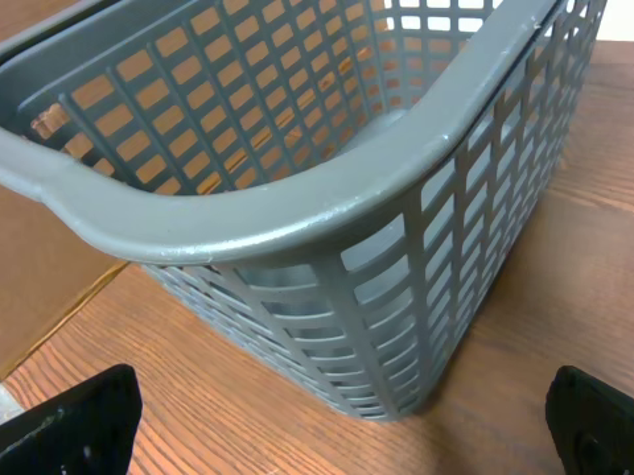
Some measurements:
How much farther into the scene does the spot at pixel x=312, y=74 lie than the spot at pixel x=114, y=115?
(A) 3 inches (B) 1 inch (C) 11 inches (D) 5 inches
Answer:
D
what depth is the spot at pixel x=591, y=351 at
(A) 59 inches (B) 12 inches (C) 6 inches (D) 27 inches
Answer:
B
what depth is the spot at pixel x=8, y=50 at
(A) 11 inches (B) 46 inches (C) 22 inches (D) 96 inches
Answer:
A
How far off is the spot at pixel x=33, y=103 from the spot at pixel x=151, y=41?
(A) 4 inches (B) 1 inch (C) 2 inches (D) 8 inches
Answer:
A
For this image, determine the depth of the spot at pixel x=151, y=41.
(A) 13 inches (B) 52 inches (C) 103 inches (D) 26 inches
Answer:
A
